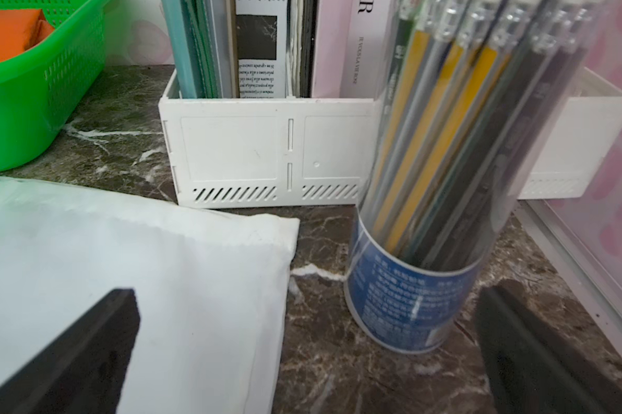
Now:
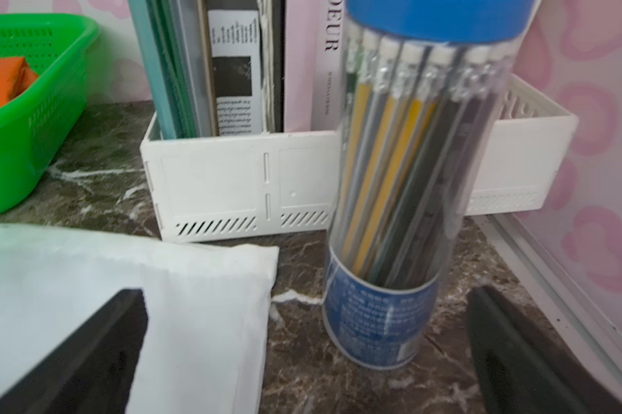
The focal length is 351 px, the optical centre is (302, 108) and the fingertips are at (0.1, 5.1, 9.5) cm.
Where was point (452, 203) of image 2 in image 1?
[510, 178]
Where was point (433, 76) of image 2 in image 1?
[515, 19]
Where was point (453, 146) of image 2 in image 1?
[525, 110]
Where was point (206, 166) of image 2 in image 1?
[228, 129]
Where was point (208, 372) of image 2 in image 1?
[223, 343]
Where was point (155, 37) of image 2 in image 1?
out of view
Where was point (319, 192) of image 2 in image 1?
[345, 164]
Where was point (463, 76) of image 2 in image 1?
[552, 21]
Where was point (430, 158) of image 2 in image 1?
[495, 122]
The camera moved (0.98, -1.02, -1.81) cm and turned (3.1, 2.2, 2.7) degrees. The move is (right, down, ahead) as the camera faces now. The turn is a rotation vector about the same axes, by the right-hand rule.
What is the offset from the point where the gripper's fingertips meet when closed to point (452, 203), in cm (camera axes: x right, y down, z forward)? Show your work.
Match in image 1: (510, 178)
Lens distortion: small
Corrected for the turn = (510, 178) rotated by (-3.1, -2.2, -2.7) degrees = (498, 187)
Parallax in x = 498 - 452 = 46 px
Pixels from centre = 498 - 302 = 196 px
Depth = (focal length * move right - pixels from centre * move ahead) / parallax = (351 * 0.98 - 196 * (-1.81)) / 46 = (343.98 - (-354.76)) / 46 = 698.74 / 46 = 15.2 cm
Right of the camera ~ 6.5 cm
Down from the camera ~ 3.8 cm
Offset = (right, down, depth) - fingertips = (6.5, 3.8, 15.2) - (0.1, 5.1, 9.5) = (6.4, -1.3, 5.7) cm
Between the fingers? no
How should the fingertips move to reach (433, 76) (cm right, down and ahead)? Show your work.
Match in image 1: (515, 19)
Lens distortion: small
Corrected for the turn = (515, 19) rotated by (-3.1, -2.2, -2.7) degrees = (491, 31)
Parallax in x = 491 - 433 = 58 px
Pixels from centre = 491 - 302 = 189 px
Depth = (focal length * move right - pixels from centre * move ahead) / parallax = (351 * 0.98 - 189 * (-1.81)) / 58 = (343.98 - (-342.09)) / 58 = 686.07 / 58 = 11.8 cm
Right of the camera = (x - centre x) * depth / focal length = (433 - 302) * 11.8 / 351 = 4.4 cm
Down from the camera = (y - centre y) * depth / focal length = (76 - 108) * 11.8 / 351 = -1.1 cm
Offset = (right, down, depth) - fingertips = (4.4, -1.1, 11.8) - (0.1, 5.1, 9.5) = (4.3, -6.2, 2.3) cm
Between the fingers? no
